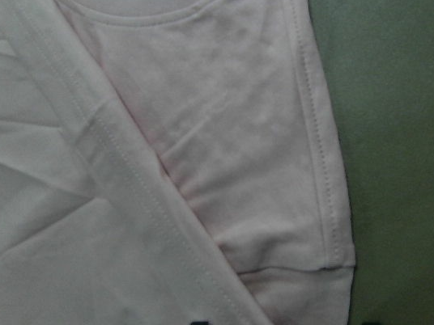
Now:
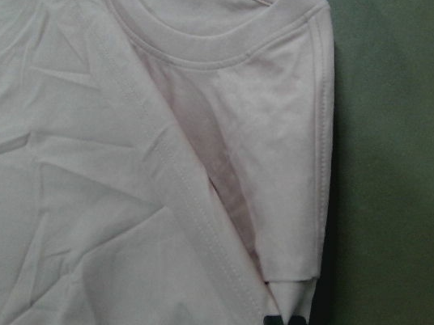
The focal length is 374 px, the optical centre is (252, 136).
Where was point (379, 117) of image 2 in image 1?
[365, 86]
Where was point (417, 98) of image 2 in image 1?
[417, 57]
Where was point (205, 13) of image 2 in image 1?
out of view
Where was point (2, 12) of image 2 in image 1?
out of view
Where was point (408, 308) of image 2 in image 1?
out of view
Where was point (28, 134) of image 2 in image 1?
out of view
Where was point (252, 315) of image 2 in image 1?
out of view
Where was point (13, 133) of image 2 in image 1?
out of view
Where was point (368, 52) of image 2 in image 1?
out of view
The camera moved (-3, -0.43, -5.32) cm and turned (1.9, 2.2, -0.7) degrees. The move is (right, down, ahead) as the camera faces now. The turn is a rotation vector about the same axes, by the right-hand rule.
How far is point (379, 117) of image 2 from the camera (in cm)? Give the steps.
Same point in image 1: (365, 86)
Lens distortion: small
Corrected for the turn = (365, 86) rotated by (-1.9, -2.2, 0.7) degrees = (350, 100)
Disparity in x = 350 - 379 = -29 px
Pixels from centre = 350 - 252 = 98 px
Depth = (focal length * move right - pixels from centre * move ahead) / disparity = (374 * (-3) - 98 * (-5.32)) / (-29) = (-1122 - (-521.36)) / (-29) = -600.64 / (-29) = 20.7 cm
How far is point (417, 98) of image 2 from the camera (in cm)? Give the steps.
Same point in image 1: (417, 57)
Lens distortion: small
Corrected for the turn = (417, 57) rotated by (-1.9, -2.2, 0.7) degrees = (400, 73)
Disparity in y = 73 - 98 = -25 px
Pixels from centre = 73 - 136 = -63 px
Depth = (focal length * move down - pixels from centre * move ahead) / disparity = (374 * (-0.43) - (-63) * (-5.32)) / (-25) = (-160.82 - 335.16) / (-25) = -495.98 / (-25) = 19.8 cm
